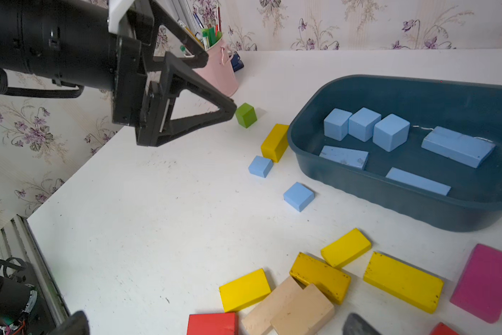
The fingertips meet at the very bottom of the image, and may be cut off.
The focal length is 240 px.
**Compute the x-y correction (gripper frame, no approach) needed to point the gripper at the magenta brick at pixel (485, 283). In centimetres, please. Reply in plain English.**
The sideways and vertical offset from the gripper's axis to the magenta brick at pixel (485, 283) is 24.3 cm to the right and 8.2 cm down.

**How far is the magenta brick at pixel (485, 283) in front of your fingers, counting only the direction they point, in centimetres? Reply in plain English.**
About 10.0 cm along the axis.

